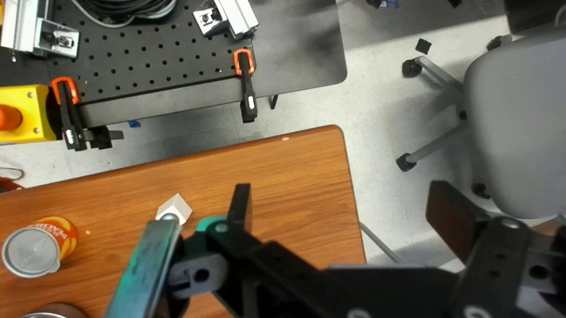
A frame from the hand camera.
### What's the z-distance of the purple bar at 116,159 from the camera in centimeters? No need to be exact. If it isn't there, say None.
None

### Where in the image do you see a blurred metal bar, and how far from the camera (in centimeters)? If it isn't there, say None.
143,269, 9 centimeters

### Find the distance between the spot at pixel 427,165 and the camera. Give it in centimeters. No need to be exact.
138 centimeters.

